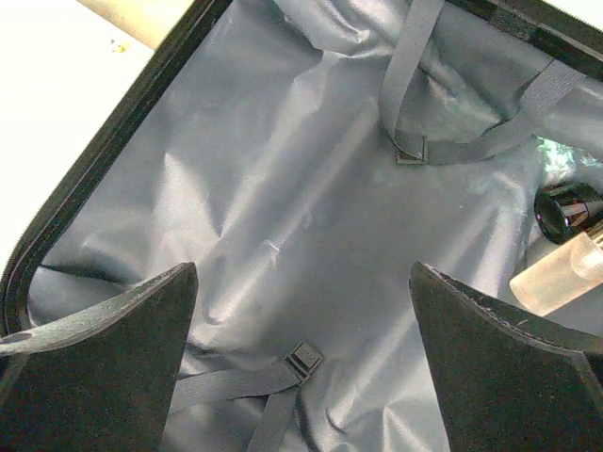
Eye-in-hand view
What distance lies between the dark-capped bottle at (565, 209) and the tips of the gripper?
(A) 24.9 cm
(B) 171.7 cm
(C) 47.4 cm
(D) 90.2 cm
A
